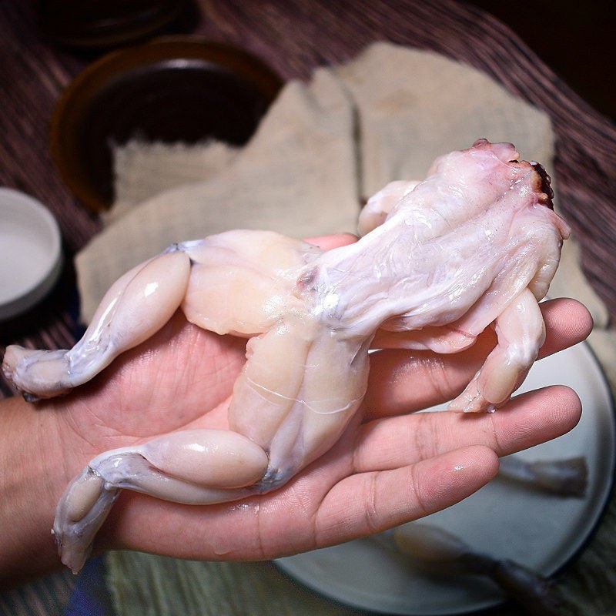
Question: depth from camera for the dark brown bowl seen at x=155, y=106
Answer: roughly 60.1 centimetres

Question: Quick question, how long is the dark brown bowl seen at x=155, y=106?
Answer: roughly 13.0 centimetres

